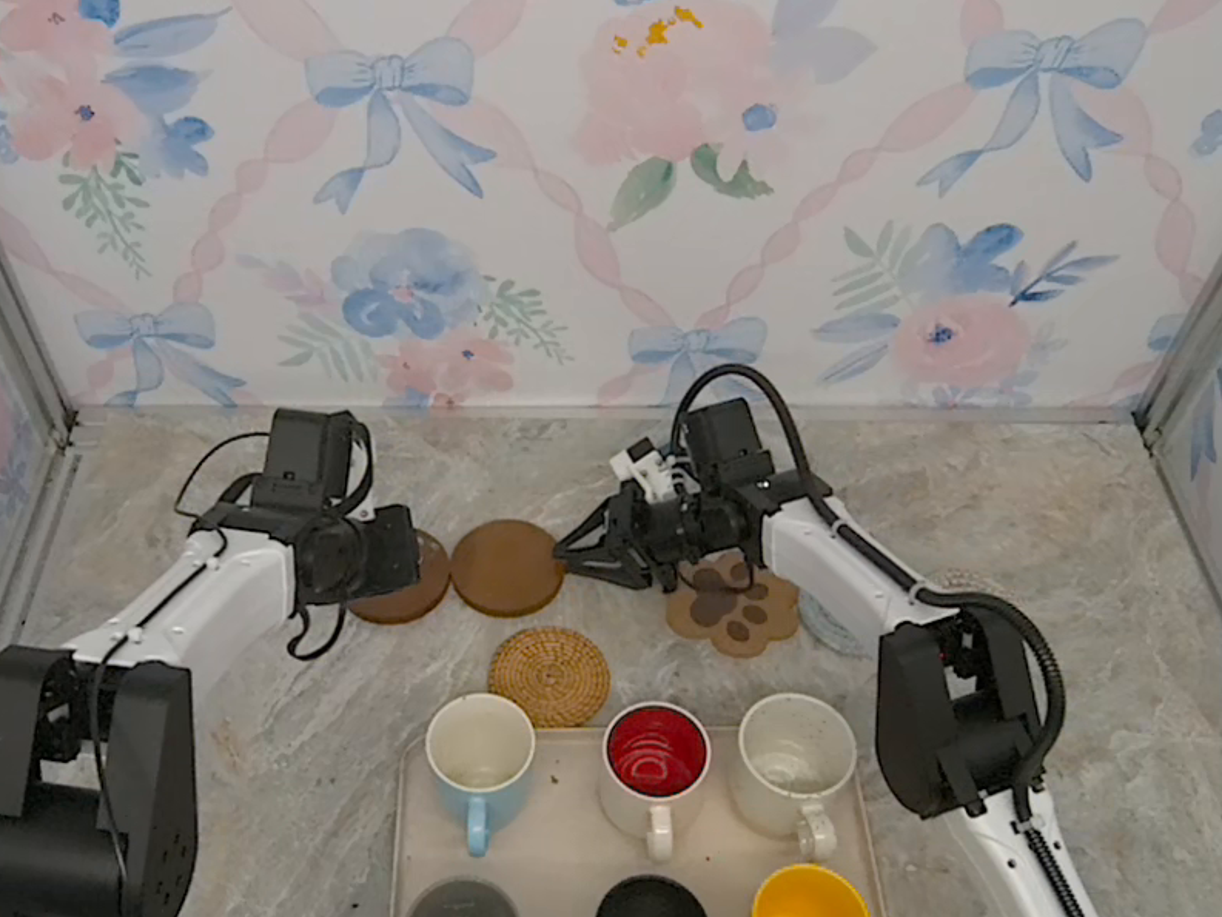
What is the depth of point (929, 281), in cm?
113.7
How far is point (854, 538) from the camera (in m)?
0.848
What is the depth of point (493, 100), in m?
0.999
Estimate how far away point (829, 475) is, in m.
1.180
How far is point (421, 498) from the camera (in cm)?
115.7
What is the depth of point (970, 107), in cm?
99.6
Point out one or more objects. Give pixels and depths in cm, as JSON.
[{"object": "rattan woven round coaster", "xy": [558, 677], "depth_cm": 102.2}, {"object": "beige serving tray", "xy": [560, 848], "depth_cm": 93.0}, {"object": "white mug", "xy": [797, 749], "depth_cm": 93.5}, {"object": "red mug", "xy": [655, 755], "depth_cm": 94.6}]
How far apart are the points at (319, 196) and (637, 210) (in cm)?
29.5
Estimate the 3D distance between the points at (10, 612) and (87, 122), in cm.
46.3
